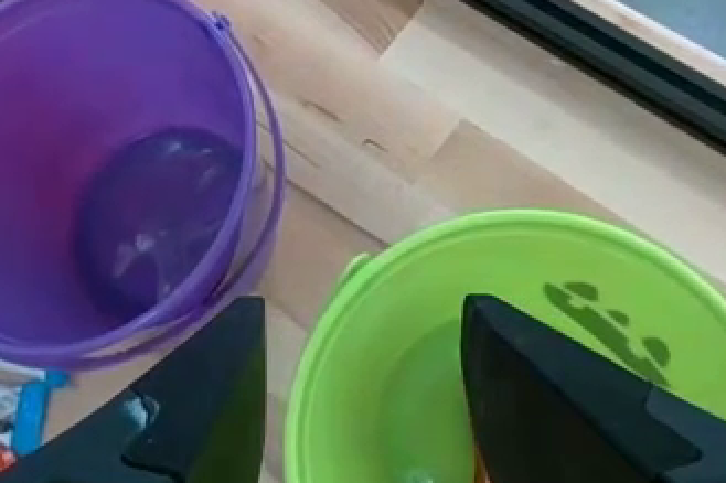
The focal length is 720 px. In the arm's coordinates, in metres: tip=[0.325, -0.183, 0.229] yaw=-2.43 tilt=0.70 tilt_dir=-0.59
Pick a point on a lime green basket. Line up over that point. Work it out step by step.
Lime green basket: pixel (411, 380)
Going straight down, the gripper lands at: (447, 409)
Error right in the image ~ -0.015 m
Error up in the image ~ 0.013 m
Image right, in the arm's axes = (cos(yaw), sin(yaw)) = (cos(-2.43), sin(-2.43)) = (-0.757, -0.653)
Image up, in the arm's axes = (-sin(yaw), cos(yaw)) = (0.653, -0.757)
Move = error right * image right + error up * image up = -0.015 * (-0.757, -0.653) + 0.013 * (0.653, -0.757) = (0.020, 0.000) m
New position = tip + move = (0.325, -0.183) + (0.020, 0.000) = (0.345, -0.183) m
Length of the move = sqrt(0.020**2 + 0.000**2) = 0.02000 m
Already lined up (within 0.02 m)? 0.02000 >= 0.02, so no
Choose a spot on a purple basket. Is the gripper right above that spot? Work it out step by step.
Purple basket: pixel (78, 151)
Going straight down, the gripper lands at: (447, 409)
Error right in the image ~ -0.172 m
Error up in the image ~ 0.123 m
Image right, in the arm's axes = (cos(yaw), sin(yaw)) = (cos(-2.43), sin(-2.43)) = (-0.757, -0.653)
Image up, in the arm's axes = (-sin(yaw), cos(yaw)) = (0.653, -0.757)
Move = error right * image right + error up * image up = -0.172 * (-0.757, -0.653) + 0.123 * (0.653, -0.757) = (0.211, 0.019) m
New position = tip + move = (0.325, -0.183) + (0.211, 0.019) = (0.536, -0.164) m
Length of the move = sqrt(0.211**2 + 0.019**2) = 0.212 m
Lined up (within 0.02 m)? 0.212 >= 0.02, so no
